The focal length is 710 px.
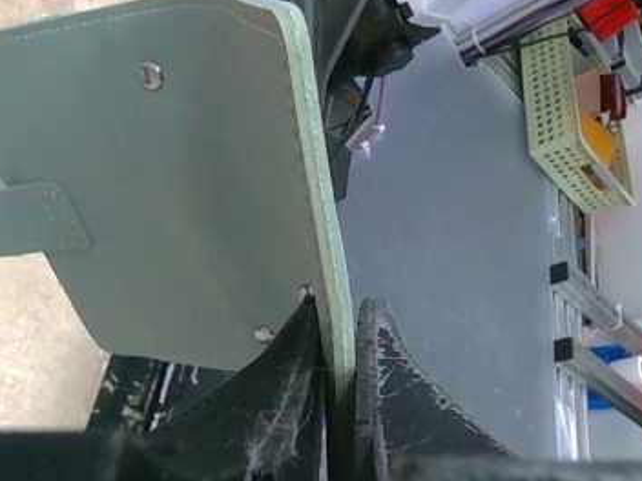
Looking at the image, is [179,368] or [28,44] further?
[179,368]

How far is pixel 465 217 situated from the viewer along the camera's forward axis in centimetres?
81.3

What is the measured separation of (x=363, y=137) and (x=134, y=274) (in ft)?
1.764

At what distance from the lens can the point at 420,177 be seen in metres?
0.768

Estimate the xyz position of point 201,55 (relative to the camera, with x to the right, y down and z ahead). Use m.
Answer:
(-0.022, -0.035, 0.135)

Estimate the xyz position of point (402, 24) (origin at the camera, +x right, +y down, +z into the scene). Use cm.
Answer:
(6.6, -17.6, 56.5)

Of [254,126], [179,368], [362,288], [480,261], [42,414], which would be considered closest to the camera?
[254,126]

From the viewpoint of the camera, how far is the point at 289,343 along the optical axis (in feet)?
0.392

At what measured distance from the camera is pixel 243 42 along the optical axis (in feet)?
0.401

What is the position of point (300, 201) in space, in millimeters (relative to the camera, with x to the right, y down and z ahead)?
(-4, -7, 127)

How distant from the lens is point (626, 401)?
940mm

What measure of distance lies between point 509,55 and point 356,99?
0.507 m

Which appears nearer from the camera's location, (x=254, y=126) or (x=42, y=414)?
(x=254, y=126)

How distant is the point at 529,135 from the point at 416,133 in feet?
0.950

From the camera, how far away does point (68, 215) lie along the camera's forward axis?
0.626ft

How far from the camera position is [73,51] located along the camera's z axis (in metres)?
0.160

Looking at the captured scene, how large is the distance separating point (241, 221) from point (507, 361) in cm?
68.5

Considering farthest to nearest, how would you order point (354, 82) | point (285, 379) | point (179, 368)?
1. point (354, 82)
2. point (179, 368)
3. point (285, 379)

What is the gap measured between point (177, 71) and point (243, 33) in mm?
27

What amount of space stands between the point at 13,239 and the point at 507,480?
0.195 metres

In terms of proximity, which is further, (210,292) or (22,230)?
(22,230)

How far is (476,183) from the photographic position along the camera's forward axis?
0.863 metres

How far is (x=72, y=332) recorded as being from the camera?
44.0 cm
